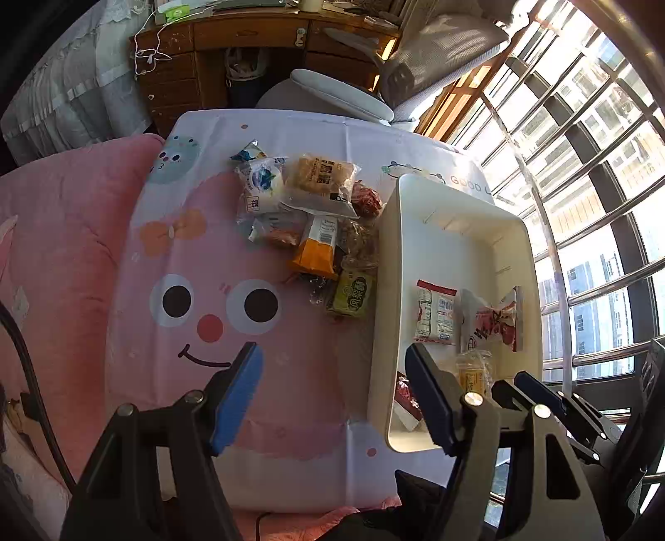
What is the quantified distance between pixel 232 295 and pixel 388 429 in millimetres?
233

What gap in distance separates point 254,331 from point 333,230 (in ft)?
0.514

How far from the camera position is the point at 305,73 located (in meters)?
0.383

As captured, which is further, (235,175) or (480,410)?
(235,175)

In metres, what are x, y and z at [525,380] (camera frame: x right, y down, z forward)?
(0.172, 0.088, 0.165)

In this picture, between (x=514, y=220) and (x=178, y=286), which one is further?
(x=514, y=220)

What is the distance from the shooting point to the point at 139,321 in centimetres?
26.6

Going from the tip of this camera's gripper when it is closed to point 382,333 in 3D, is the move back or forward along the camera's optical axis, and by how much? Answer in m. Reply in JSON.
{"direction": "forward", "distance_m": 0.148}

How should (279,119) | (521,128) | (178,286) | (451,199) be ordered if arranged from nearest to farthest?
(178,286) < (451,199) < (279,119) < (521,128)

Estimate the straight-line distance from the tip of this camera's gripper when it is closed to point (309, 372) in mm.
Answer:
179

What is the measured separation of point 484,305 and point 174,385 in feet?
1.382

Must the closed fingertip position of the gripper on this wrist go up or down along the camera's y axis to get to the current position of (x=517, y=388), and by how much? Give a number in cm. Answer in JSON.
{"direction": "down", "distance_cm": 4.6}

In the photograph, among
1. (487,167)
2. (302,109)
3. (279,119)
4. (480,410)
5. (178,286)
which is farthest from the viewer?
(302,109)

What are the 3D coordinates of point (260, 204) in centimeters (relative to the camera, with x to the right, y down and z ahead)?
(-9.2, -10.1, 31.3)

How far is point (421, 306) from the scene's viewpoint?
324mm

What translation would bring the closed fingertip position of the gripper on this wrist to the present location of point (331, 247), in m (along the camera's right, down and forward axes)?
(0.001, -0.074, 0.163)

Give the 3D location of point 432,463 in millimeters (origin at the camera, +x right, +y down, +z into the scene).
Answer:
(145, 260, 277)

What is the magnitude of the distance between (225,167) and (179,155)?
0.103m

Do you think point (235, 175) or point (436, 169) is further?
point (436, 169)

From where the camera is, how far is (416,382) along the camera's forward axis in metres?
0.102

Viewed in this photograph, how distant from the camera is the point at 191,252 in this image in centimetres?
30.6

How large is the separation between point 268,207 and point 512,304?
36.3cm

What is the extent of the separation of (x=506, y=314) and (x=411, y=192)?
0.214 m

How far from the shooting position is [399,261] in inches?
10.07

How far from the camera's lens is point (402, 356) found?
30.9cm

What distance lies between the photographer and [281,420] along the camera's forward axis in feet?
0.879

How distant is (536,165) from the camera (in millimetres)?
421
